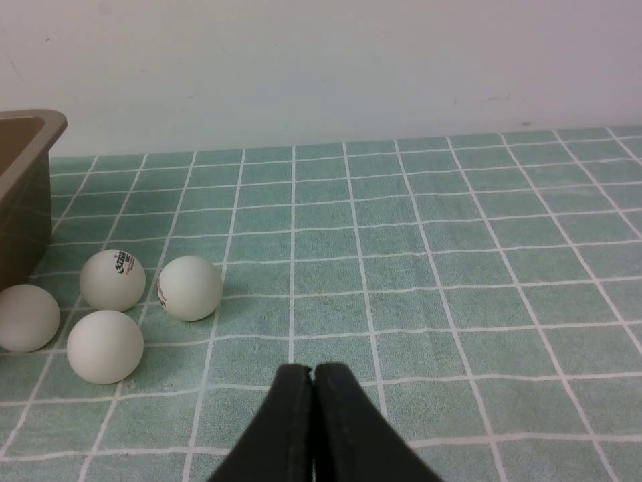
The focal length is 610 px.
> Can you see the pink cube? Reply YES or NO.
NO
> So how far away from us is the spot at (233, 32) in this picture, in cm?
54.1
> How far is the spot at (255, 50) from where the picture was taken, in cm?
55.1
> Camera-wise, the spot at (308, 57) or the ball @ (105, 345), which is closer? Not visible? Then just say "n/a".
ball @ (105, 345)
